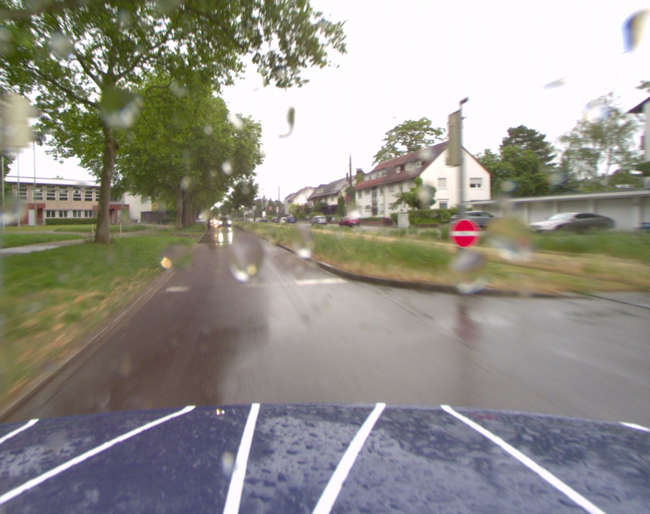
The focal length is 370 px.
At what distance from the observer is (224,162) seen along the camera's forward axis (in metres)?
32.5

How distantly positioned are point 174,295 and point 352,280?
4.02 m

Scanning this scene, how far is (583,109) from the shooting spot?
1808 inches

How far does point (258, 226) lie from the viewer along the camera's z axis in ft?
109

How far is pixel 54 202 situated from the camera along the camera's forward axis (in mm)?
62849

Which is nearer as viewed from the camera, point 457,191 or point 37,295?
point 37,295

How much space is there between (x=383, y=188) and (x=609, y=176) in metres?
25.9

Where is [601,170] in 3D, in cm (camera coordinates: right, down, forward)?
(2958, -982, 4671)

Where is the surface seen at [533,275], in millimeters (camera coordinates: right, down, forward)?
(4846, 387, 10154)

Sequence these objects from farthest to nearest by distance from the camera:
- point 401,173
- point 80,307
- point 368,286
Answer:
point 401,173 > point 368,286 > point 80,307

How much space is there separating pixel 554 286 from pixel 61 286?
1027cm

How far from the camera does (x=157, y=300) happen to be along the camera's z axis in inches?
286

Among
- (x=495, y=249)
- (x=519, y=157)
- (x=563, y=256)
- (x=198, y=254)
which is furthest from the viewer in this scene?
(x=519, y=157)

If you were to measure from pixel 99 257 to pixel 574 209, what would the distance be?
3137cm

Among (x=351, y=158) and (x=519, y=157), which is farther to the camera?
(x=519, y=157)

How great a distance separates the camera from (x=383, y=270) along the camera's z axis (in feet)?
30.4

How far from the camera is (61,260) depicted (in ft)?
33.8

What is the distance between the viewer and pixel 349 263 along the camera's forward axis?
34.2 ft

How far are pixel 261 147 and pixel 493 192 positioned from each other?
3775 centimetres

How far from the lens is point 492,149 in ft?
262

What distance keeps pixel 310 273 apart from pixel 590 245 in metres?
9.84

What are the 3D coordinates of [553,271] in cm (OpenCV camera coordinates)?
(596, 31, 1151)

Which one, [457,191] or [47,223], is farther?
[47,223]
